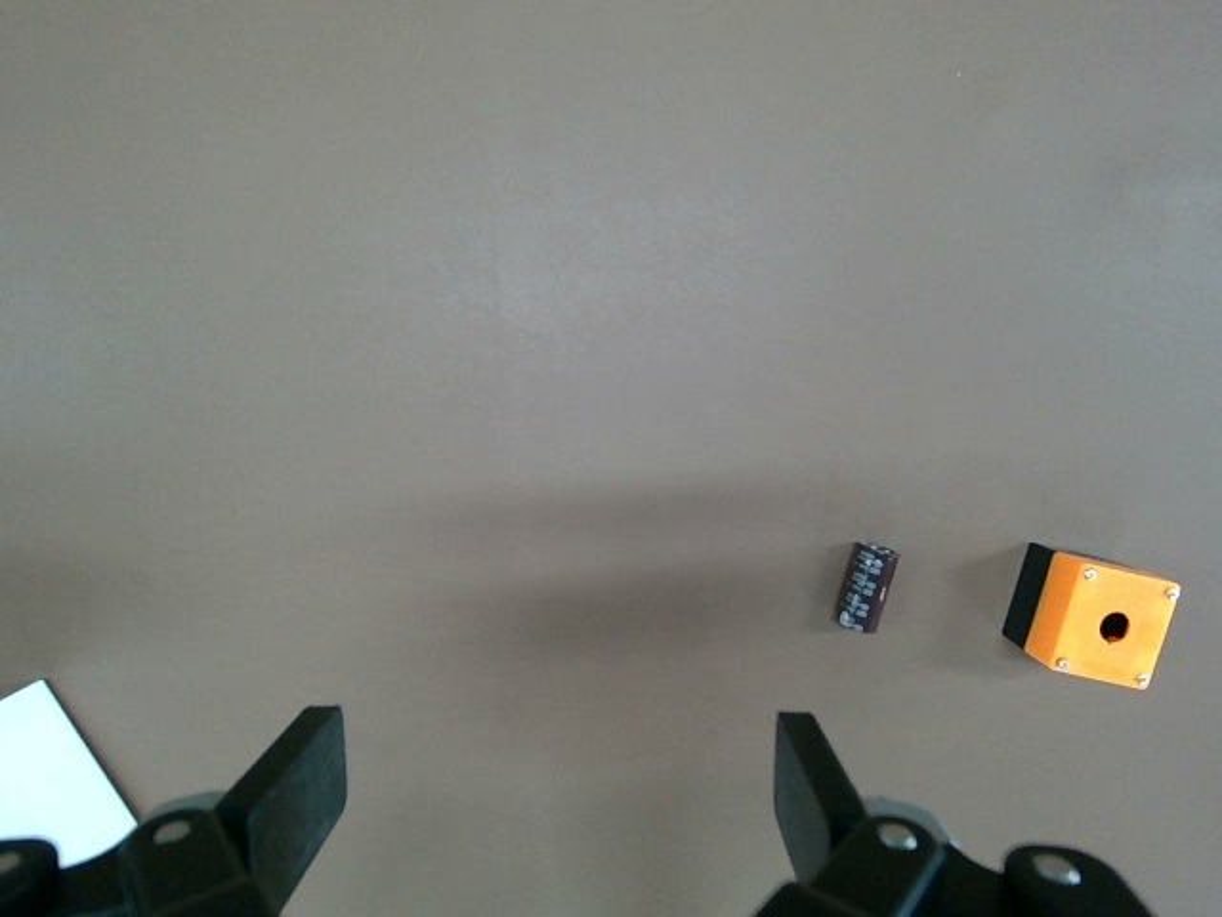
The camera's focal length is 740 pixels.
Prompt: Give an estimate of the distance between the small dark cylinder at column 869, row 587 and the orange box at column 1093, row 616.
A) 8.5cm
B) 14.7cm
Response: B

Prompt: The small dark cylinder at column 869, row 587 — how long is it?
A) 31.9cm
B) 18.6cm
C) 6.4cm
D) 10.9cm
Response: C

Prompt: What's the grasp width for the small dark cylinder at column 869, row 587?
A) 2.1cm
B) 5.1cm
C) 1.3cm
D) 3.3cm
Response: D

